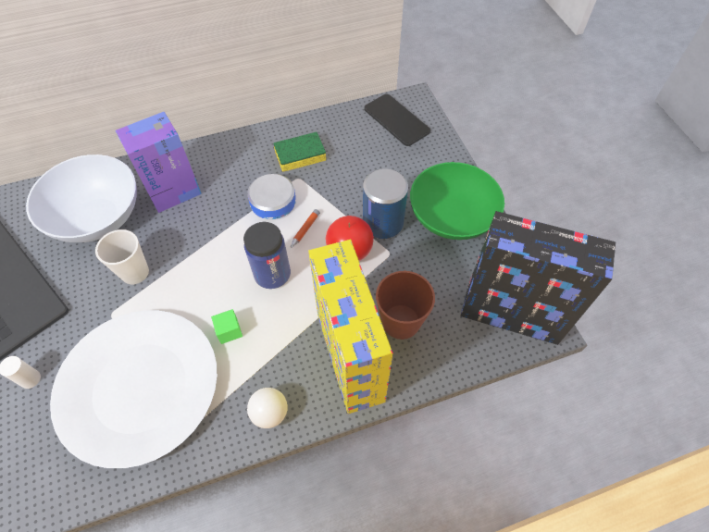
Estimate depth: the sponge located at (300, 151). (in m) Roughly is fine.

1.03

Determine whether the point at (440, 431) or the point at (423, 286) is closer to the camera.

point at (423, 286)

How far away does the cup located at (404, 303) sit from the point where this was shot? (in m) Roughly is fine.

0.88

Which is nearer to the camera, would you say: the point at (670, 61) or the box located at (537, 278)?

box located at (537, 278)

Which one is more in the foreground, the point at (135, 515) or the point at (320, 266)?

point at (320, 266)

